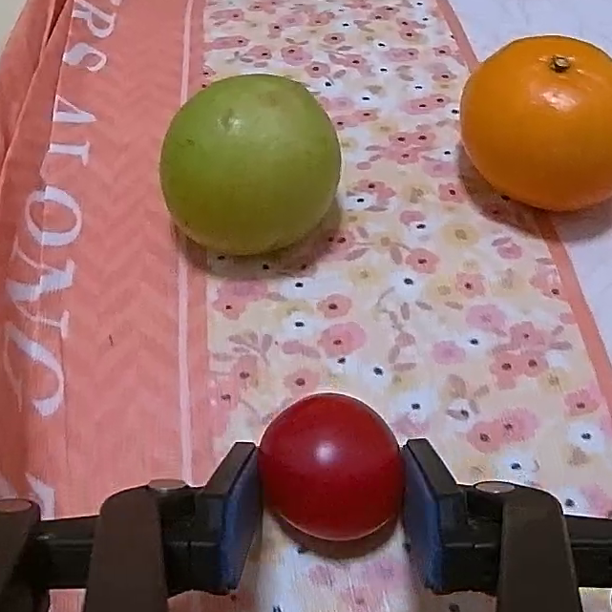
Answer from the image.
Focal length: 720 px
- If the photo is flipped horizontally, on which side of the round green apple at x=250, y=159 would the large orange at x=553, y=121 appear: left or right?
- left
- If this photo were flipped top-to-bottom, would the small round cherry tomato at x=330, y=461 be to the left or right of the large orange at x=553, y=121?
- left
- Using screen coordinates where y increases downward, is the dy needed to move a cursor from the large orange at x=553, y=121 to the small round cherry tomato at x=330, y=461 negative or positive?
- positive
